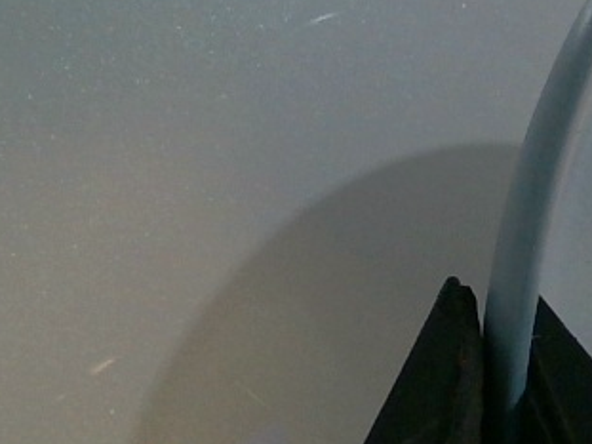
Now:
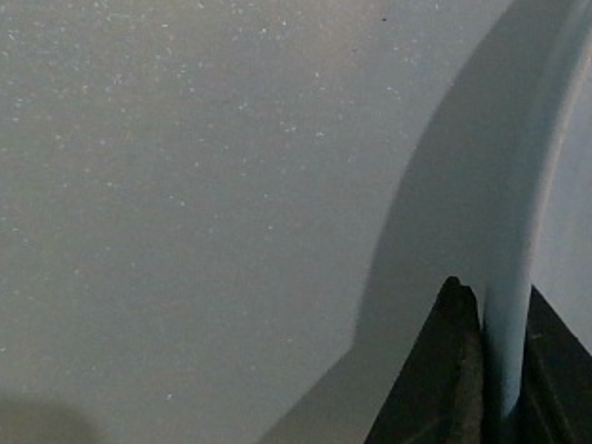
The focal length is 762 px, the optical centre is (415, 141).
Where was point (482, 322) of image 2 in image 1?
on the gripper
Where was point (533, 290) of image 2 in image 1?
on the gripper
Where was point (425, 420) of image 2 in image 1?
on the gripper
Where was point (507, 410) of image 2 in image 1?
on the gripper
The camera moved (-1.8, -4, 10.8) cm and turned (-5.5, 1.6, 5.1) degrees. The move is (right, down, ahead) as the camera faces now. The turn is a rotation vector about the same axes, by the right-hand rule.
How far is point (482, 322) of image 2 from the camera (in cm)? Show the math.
Same point in image 1: it moves with the camera, so can't triangulate
Estimated depth: about 8.7 cm
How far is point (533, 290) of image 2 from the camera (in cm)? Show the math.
Same point in image 1: it moves with the camera, so can't triangulate
Estimated depth: about 9.1 cm
